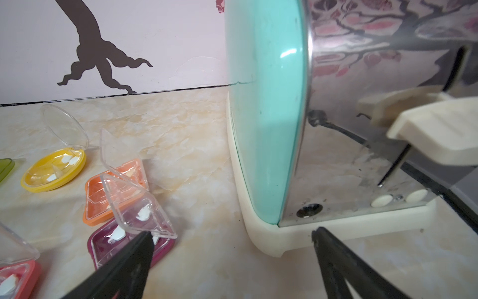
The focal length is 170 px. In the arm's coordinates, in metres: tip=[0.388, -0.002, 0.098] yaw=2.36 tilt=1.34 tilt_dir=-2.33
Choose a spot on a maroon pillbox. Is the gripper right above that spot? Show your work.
Maroon pillbox: at (103, 246)
Going straight down, the gripper lands at: (241, 285)
Gap right in the picture ≈ -0.138 m
Gap up in the picture ≈ 0.025 m
Picture right, in the arm's axes = (cos(yaw), sin(yaw)) = (cos(2.36), sin(2.36)) = (-0.710, 0.704)
Picture up, in the arm's axes = (-sin(yaw), cos(yaw)) = (-0.704, -0.710)
Move = gap right × picture right + gap up × picture up = -0.138 × (-0.710, 0.704) + 0.025 × (-0.704, -0.710) = (0.080, -0.115) m
New position = tip + move = (0.388, -0.002) + (0.080, -0.115) = (0.468, -0.117) m
Length of the move = √(0.080² + (-0.115)²) = 0.140 m
Lined up (within 0.02 m)? 0.140 ≥ 0.02, so no
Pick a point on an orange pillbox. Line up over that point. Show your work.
Orange pillbox: at (97, 201)
Going straight down, the gripper lands at: (241, 285)
Gap right in the picture ≈ -0.173 m
Gap up in the picture ≈ 0.072 m
Picture right, in the arm's axes = (cos(yaw), sin(yaw)) = (cos(2.36), sin(2.36)) = (-0.710, 0.704)
Picture up, in the arm's axes = (-sin(yaw), cos(yaw)) = (-0.704, -0.710)
Move = gap right × picture right + gap up × picture up = -0.173 × (-0.710, 0.704) + 0.072 × (-0.704, -0.710) = (0.072, -0.173) m
New position = tip + move = (0.388, -0.002) + (0.072, -0.173) = (0.460, -0.175) m
Length of the move = √(0.072² + (-0.173)²) = 0.187 m
Lined up to begin with (within 0.02 m)? 0.187 ≥ 0.02, so no
